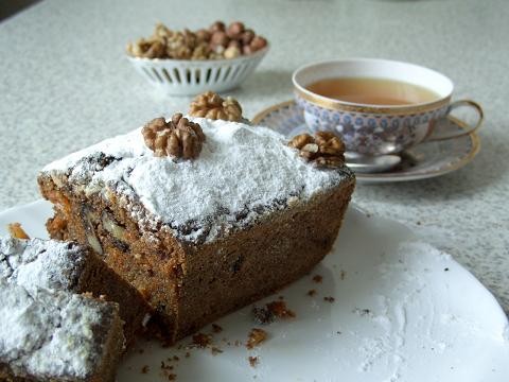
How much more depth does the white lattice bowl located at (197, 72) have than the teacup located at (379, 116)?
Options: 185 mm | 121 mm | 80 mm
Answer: 121 mm
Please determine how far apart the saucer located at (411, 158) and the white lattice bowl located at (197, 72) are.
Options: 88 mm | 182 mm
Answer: 182 mm
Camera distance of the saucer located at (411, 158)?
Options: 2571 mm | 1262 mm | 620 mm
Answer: 620 mm
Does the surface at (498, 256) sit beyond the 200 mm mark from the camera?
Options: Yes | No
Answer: Yes
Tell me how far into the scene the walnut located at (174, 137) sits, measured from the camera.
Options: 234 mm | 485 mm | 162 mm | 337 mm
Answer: 485 mm
